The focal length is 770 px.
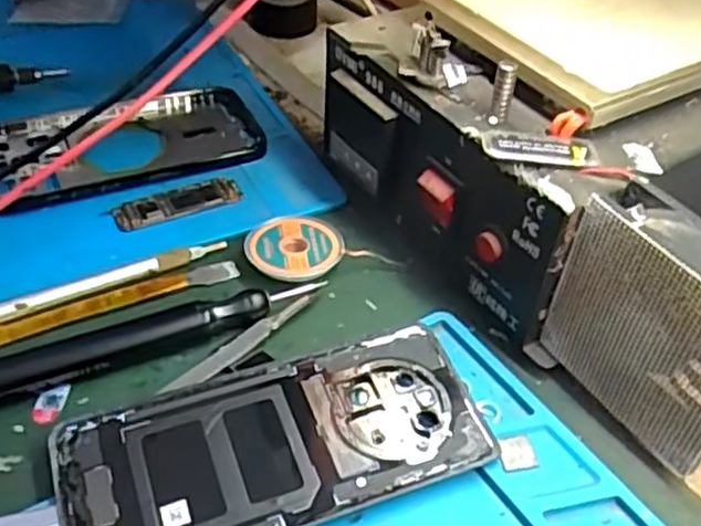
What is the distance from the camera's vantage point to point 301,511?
0.273 meters

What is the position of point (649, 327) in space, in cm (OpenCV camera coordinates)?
(10.8, 2.3, 27.3)

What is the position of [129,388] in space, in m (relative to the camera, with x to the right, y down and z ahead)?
(-0.090, 0.051, 0.319)

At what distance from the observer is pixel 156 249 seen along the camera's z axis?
1.221 feet

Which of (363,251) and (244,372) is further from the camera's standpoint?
(363,251)

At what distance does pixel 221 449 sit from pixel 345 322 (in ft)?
0.289

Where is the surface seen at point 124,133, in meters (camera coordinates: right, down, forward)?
(-0.129, -0.074, 0.447)

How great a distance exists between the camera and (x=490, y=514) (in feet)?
0.905

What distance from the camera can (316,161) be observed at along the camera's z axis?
430 millimetres

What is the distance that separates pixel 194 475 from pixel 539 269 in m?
0.151

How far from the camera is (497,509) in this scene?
277mm

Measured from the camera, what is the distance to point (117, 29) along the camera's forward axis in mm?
528

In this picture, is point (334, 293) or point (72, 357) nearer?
point (72, 357)

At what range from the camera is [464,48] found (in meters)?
0.359

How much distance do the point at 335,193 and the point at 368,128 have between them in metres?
0.063

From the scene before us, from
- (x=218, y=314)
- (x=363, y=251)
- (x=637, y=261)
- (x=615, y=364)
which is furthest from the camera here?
(x=363, y=251)

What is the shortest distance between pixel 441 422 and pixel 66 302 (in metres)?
0.173

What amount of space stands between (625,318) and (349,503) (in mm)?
122

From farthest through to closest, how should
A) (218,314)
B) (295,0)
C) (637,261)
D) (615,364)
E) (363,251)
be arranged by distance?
(295,0)
(363,251)
(218,314)
(615,364)
(637,261)

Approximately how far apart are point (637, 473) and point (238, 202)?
231 millimetres

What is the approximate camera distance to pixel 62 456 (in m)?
0.284

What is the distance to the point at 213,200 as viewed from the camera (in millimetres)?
400

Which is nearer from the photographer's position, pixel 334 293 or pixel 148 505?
pixel 148 505
